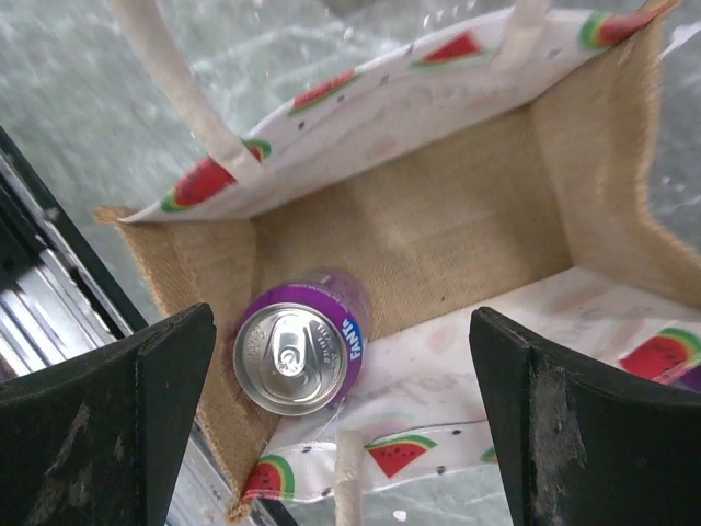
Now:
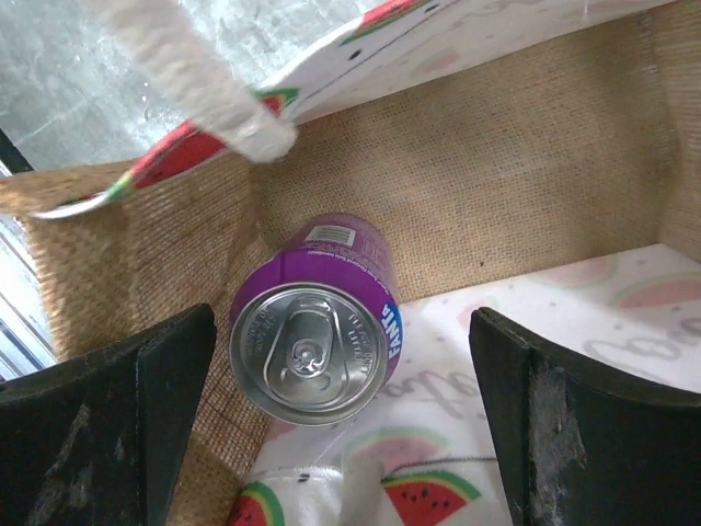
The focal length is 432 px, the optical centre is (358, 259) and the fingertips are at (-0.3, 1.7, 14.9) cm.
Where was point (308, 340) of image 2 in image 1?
[290, 346]
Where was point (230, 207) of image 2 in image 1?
[244, 255]
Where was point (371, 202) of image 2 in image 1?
[350, 257]
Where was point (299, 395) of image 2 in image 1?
[285, 390]
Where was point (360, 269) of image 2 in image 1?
[325, 295]
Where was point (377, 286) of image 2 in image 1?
[338, 306]
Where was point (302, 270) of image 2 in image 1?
[284, 295]
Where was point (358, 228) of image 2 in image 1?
[336, 275]
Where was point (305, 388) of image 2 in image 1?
[289, 385]
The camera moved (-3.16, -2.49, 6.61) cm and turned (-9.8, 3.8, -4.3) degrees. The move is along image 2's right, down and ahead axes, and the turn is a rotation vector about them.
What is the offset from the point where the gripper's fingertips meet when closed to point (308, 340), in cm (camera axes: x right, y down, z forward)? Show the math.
In image 1: (290, 346)
Lens distortion: small
Without the rotation = (290, 346) rotated by (9.8, -3.8, 4.3) degrees = (258, 265)
Shift in y = 265 - 340 = -75 px
Pixels from centre = 265 - 259 = 6 px
Depth = (focal length · move down - pixels from centre · move ahead) / shift = (432 · (-2.49) - 6 · 6.61) / (-75) = (-1075.68 - 39.66) / (-75) = -1115.34 / (-75) = 14.9 cm
Right of the camera = (x - centre x) · depth / focal length = (308 - 358) · 14.9 / 432 = -1.7 cm
Down from the camera = (y - centre y) · depth / focal length = (340 - 259) · 14.9 / 432 = 2.8 cm
From the fingertips = (right, down, depth) - fingertips = (-1.7, 2.8, 14.9) - (-0.3, 1.7, 14.9) = (-1.4, 1.1, 0.0) cm
Between the fingers? yes
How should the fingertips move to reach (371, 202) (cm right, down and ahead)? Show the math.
In image 1: (350, 257)
Lens distortion: small
Without the rotation = (350, 257) rotated by (9.8, -3.8, 4.3) degrees = (324, 181)
Shift in x = 324 - 371 = -47 px
Pixels from centre = 324 - 358 = -34 px
Depth = (focal length · move right - pixels from centre · move ahead) / shift = (432 · (-3.16) - (-34) · 6.61) / (-47) = (-1365.12 - (-224.74)) / (-47) = -1140.38 / (-47) = 24.3 cm
Right of the camera = (x - centre x) · depth / focal length = (371 - 358) · 24.3 / 432 = 0.7 cm
Down from the camera = (y - centre y) · depth / focal length = (202 - 259) · 24.3 / 432 = -3.2 cm
From the fingertips = (right, down, depth) - fingertips = (0.7, -3.2, 24.3) - (-0.3, 1.7, 14.9) = (1.0, -4.9, 9.4) cm
Between the fingers? no
